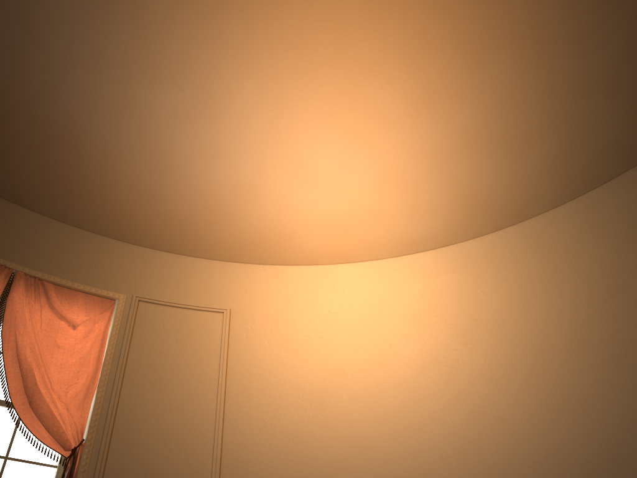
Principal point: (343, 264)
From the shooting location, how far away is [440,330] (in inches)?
161

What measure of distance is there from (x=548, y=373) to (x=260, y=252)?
2329 mm

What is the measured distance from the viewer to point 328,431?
365 centimetres

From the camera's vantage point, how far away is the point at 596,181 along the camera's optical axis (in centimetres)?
419

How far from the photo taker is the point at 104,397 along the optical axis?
3.42 metres

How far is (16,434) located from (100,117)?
6.45ft

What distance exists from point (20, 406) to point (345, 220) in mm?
2460

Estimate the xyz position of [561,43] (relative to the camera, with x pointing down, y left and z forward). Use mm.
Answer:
(-1331, -1309, 3320)

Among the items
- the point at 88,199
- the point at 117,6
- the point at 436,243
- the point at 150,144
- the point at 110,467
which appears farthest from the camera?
the point at 436,243

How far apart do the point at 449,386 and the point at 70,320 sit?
2.57 meters

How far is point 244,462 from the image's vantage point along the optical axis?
11.3 ft

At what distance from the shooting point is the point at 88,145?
141 inches

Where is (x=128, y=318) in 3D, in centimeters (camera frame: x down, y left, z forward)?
(38, 149, 381)

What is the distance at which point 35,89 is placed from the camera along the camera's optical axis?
3.26 m

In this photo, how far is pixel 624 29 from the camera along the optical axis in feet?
10.8

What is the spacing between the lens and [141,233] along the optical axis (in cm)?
419

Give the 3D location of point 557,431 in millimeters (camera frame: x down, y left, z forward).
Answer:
(1026, -1317, 3399)

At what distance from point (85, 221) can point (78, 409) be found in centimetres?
142

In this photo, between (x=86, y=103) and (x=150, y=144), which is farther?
(x=150, y=144)

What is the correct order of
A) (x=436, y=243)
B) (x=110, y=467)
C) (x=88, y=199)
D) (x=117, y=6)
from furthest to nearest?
(x=436, y=243) → (x=88, y=199) → (x=110, y=467) → (x=117, y=6)

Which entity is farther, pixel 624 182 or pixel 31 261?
pixel 624 182

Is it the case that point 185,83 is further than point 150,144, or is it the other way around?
point 150,144

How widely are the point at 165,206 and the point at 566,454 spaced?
314 centimetres
